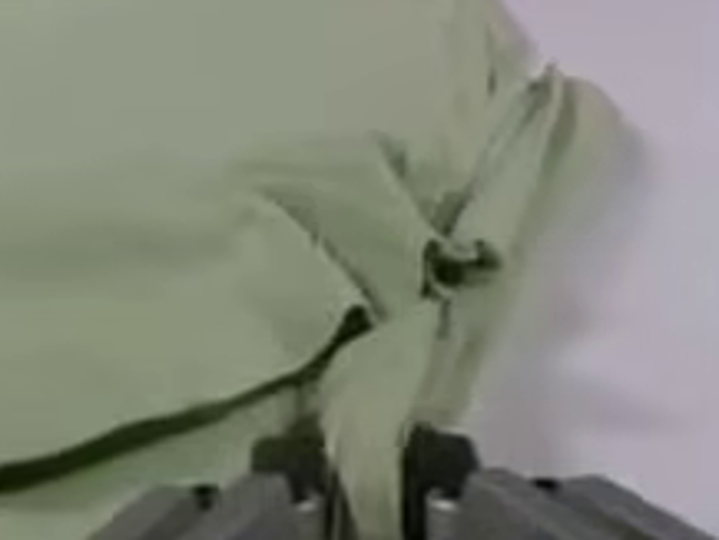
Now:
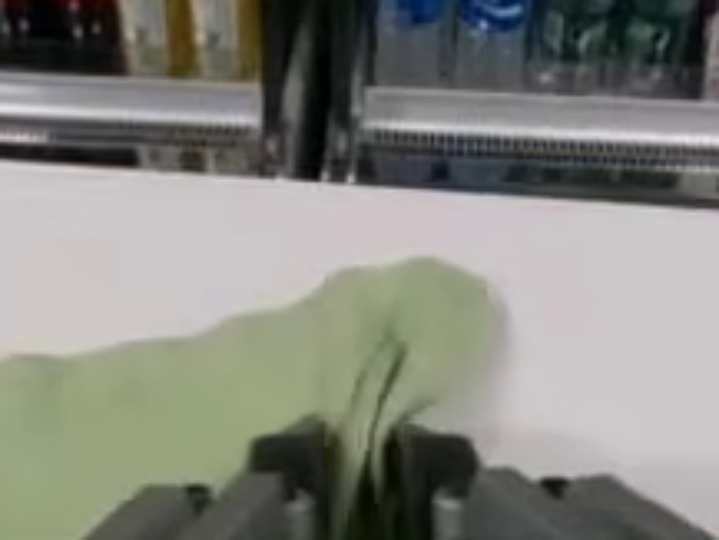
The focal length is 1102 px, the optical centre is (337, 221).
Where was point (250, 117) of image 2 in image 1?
hidden
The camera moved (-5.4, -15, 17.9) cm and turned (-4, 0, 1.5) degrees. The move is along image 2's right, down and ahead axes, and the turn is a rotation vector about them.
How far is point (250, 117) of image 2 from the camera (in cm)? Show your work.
In image 1: hidden, so can't triangulate
Depth by eye ≈ 104.3 cm
